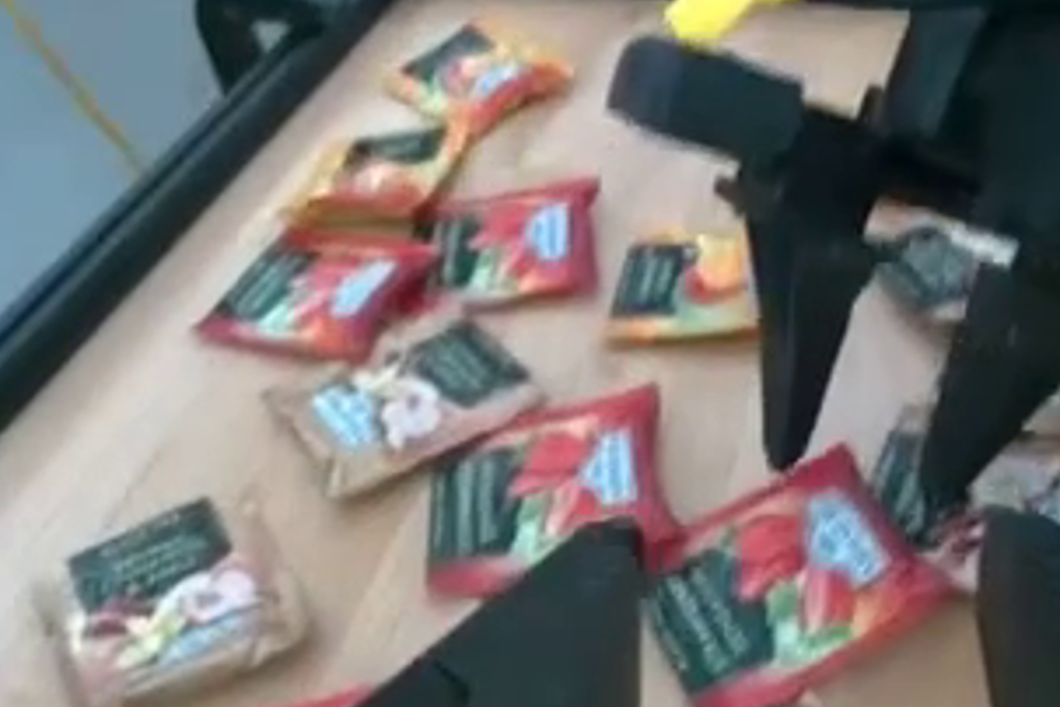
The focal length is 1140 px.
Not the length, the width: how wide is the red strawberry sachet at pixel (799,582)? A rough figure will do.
Something like 7cm.

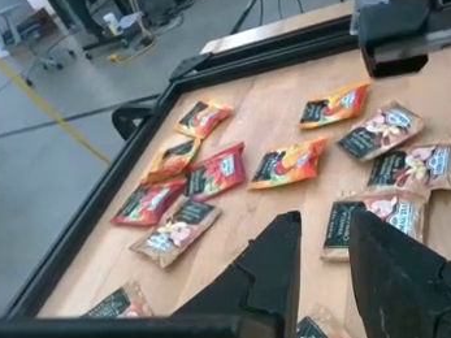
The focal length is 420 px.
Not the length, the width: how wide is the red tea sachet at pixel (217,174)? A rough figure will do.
Something like 7cm.

